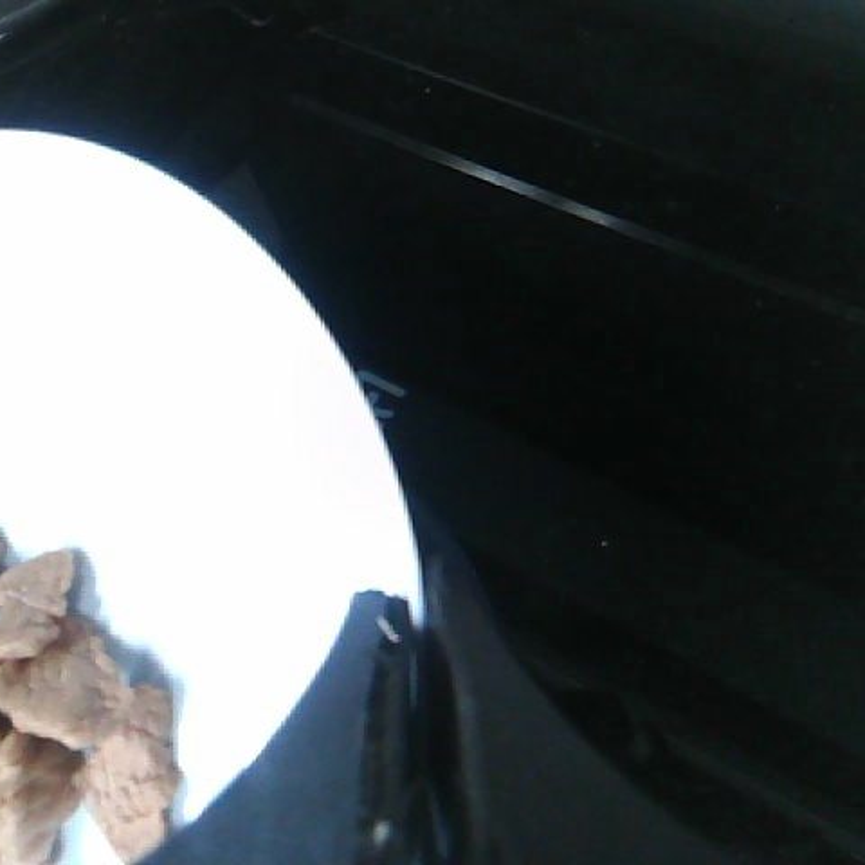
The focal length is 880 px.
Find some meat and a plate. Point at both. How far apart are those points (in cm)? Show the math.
Meat: at (65, 694), depth ≈ 14.4 cm
Plate: at (56, 332), depth ≈ 15.0 cm
Difference in the image plane ≈ 5.9 cm
Depth difference = 15.0 - 14.4 = 0.6 cm
Straight-line distance = sqrt(difference in the image plane^2 + depth difference^2) = sqrt(5.9^2 + 0.6^2) = 5.9 cm
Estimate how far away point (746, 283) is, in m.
0.206
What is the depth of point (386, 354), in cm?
21.6
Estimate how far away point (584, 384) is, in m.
0.206
